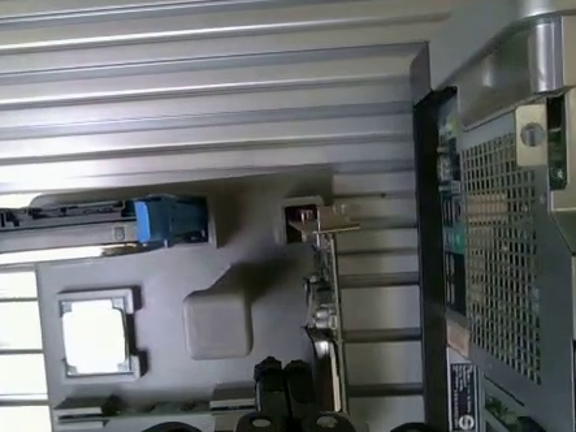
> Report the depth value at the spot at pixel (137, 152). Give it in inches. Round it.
About 14 in.
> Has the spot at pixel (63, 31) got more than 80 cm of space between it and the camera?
No.
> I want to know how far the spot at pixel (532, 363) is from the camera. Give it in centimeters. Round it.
About 23 cm.
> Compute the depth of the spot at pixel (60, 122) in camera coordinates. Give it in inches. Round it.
About 14 in.
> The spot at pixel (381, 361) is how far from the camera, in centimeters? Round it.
About 36 cm.
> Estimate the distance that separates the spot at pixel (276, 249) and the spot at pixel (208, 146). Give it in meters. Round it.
About 0.09 m.
